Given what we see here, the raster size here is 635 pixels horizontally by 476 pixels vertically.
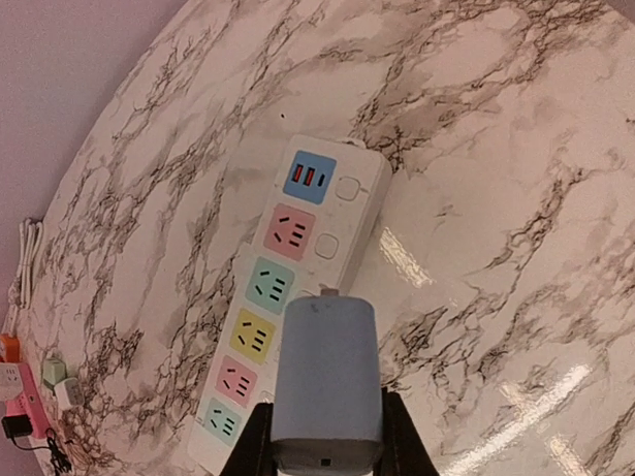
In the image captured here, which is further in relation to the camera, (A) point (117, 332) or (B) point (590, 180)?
(A) point (117, 332)

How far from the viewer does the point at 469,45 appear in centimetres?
24.3

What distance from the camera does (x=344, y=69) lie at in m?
0.286

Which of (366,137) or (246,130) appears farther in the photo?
(246,130)

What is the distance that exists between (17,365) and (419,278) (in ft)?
2.270

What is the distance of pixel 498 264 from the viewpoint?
22.2 centimetres

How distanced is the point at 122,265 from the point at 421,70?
1.228ft

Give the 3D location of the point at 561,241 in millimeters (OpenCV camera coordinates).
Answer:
(167, 2, 205)

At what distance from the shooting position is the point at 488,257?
22.5 centimetres

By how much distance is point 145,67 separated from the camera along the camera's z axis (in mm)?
411

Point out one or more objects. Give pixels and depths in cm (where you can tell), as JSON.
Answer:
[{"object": "white cord", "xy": [30, 250]}, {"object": "pale blue plug", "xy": [326, 379], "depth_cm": 8.2}, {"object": "strip", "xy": [290, 291]}]

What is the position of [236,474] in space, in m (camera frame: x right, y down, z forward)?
(-0.016, 0.049, 0.061)

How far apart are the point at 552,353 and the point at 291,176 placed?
0.744ft

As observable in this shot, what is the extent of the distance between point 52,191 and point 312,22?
496mm

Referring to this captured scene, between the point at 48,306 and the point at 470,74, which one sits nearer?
the point at 470,74

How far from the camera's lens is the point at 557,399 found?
192mm

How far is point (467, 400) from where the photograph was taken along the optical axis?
218 millimetres

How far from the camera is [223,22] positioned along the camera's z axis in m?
0.358
